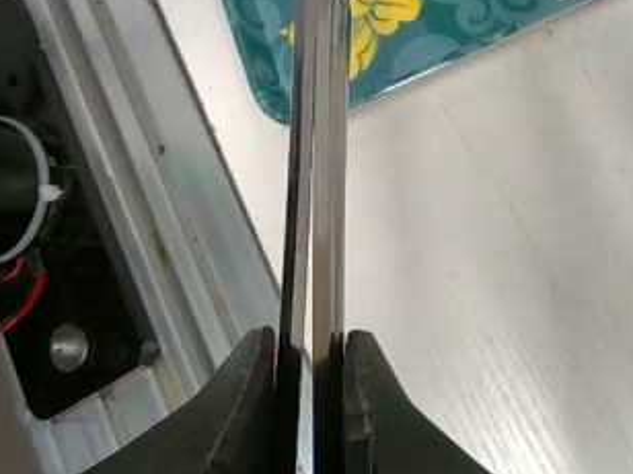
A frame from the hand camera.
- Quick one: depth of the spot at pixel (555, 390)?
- The camera is 10.7 inches from the spot at pixel (555, 390).
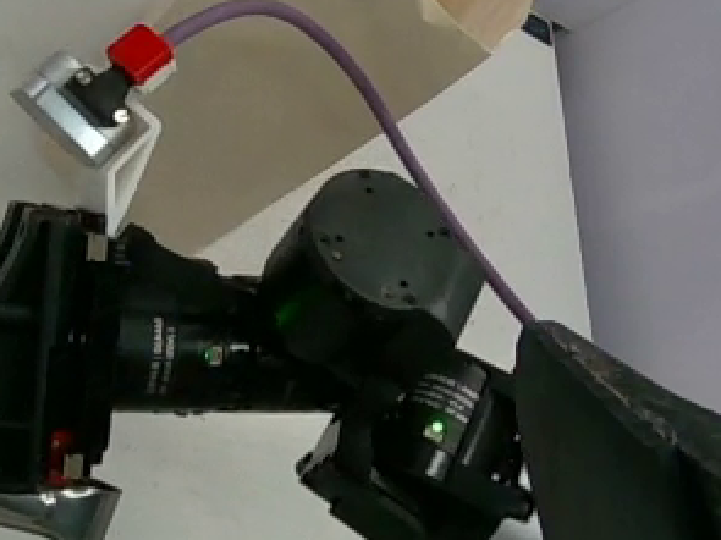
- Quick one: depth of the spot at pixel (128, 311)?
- The camera is 13.4 inches from the spot at pixel (128, 311).
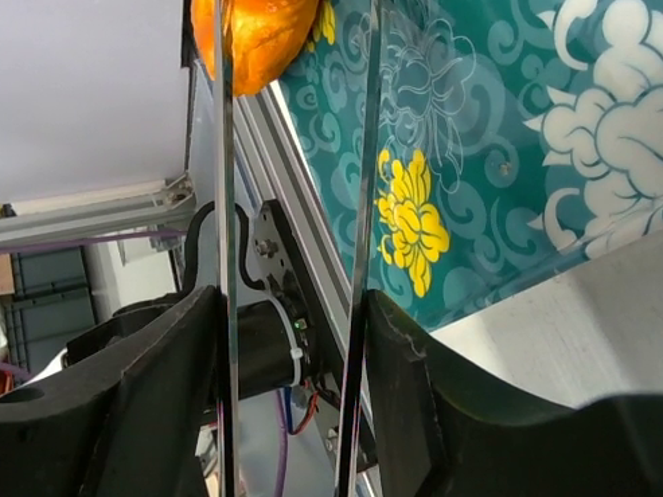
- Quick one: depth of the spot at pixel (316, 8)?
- The camera is 9.7 inches from the spot at pixel (316, 8).
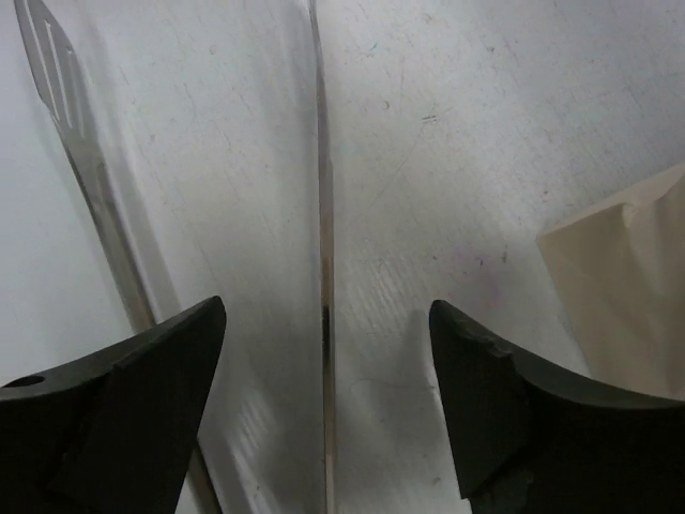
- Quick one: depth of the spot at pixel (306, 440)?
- The camera is 6.2 inches from the spot at pixel (306, 440).
